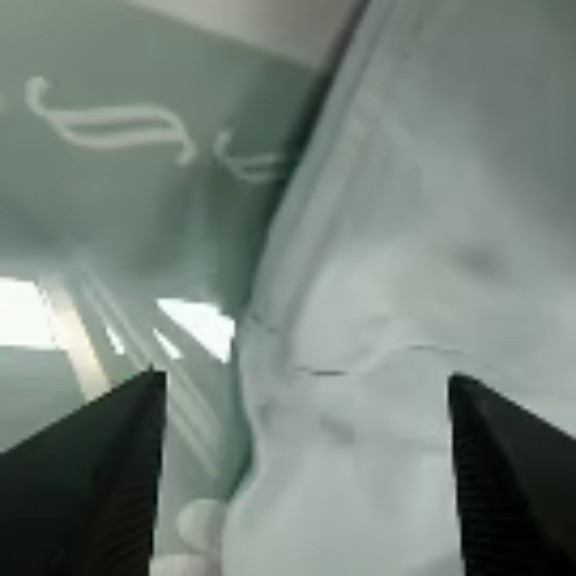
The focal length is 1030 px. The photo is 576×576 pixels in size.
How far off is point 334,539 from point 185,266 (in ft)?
0.42

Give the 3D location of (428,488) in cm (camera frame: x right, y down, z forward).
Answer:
(4.2, 5.9, 30.5)

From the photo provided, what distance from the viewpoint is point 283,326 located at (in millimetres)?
222

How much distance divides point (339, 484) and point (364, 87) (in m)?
0.12

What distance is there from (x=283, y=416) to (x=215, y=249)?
0.06 meters

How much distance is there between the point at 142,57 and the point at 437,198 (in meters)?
0.09

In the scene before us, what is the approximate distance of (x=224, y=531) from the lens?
0.26m

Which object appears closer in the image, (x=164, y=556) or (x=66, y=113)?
(x=66, y=113)

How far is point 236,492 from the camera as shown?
25.2cm

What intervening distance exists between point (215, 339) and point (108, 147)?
0.06 m

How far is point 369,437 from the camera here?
0.27 meters

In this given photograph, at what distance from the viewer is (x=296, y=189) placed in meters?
0.20

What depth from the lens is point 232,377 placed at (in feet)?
0.74

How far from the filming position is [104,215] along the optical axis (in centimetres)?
17.7

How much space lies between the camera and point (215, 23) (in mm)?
168

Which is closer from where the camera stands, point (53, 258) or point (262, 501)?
point (53, 258)

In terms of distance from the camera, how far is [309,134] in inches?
7.62

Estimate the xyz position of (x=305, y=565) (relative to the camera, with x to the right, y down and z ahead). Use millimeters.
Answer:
(5, 79, 293)

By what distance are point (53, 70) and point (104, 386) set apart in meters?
0.07

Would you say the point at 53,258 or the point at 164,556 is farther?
the point at 164,556

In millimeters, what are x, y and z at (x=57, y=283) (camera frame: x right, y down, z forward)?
(-40, -1, 180)
